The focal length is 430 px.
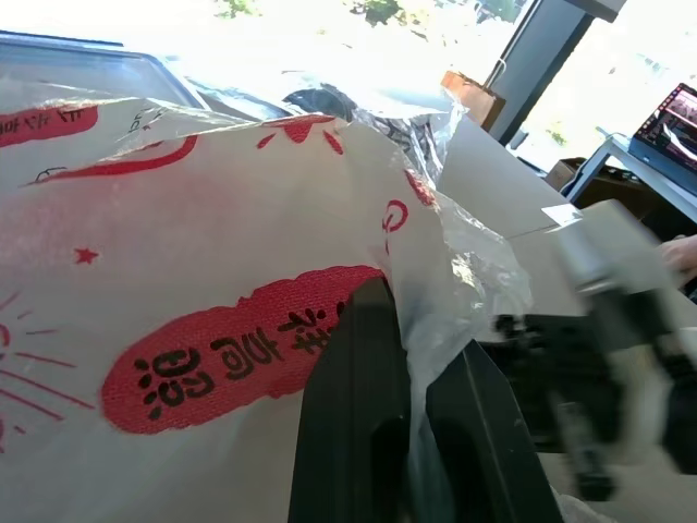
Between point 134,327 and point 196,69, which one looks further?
point 196,69

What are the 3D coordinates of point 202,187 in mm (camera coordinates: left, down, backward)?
(38, -20, -110)

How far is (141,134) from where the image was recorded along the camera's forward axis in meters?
0.142

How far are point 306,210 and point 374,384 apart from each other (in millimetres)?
59

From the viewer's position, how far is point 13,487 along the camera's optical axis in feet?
0.327

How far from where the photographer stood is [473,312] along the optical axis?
68 mm

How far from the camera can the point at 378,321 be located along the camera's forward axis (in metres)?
0.077

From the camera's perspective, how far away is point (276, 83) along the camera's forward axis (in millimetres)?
518

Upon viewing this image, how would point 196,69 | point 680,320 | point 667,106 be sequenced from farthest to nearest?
point 667,106 > point 196,69 > point 680,320

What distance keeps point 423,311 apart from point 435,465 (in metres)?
0.024

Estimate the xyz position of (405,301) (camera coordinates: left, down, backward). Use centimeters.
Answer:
(-1.0, 0.7, -7.6)

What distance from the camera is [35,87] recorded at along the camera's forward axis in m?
0.258

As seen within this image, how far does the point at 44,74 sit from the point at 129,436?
293mm

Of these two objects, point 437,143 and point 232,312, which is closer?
point 232,312

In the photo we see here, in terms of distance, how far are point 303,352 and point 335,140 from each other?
0.182ft

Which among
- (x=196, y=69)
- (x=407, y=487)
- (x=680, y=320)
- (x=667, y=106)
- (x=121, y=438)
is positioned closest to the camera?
(x=407, y=487)

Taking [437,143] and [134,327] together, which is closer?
[134,327]

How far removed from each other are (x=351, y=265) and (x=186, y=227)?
0.141 ft

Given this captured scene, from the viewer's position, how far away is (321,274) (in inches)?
4.18

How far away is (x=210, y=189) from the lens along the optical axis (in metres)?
0.110

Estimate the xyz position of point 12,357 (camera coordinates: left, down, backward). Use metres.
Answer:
(0.081, 0.023, -0.102)

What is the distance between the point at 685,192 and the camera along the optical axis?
1.014 meters

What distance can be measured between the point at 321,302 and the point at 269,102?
422 millimetres
